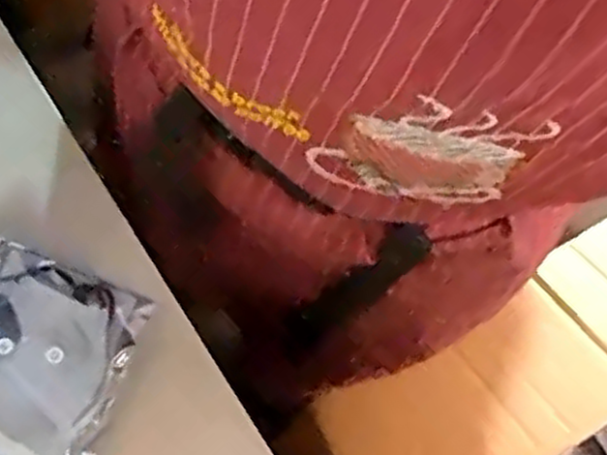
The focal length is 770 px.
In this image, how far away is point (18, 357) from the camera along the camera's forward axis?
44.2cm

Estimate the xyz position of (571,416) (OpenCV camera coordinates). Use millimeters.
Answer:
(219, 159, 670)

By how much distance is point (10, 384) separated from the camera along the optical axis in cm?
43.7

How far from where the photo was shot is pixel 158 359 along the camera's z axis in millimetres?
464

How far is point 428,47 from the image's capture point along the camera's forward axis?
0.820 ft

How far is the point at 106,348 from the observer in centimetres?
45.3

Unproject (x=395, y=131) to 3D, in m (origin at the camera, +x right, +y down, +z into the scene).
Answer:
(0.033, -0.036, 0.301)

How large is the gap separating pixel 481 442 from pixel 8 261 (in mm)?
417

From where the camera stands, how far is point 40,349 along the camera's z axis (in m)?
0.446

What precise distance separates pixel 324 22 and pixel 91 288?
10.85 inches

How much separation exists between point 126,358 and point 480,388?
1.150 feet

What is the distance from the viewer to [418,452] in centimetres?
66.5

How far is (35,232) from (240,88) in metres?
0.249

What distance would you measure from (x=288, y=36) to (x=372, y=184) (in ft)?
0.317

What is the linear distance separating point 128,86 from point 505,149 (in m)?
0.254

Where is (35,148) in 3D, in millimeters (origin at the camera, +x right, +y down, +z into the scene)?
(-179, -52, 497)

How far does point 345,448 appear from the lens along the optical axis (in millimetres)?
675

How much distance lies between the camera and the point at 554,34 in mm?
236
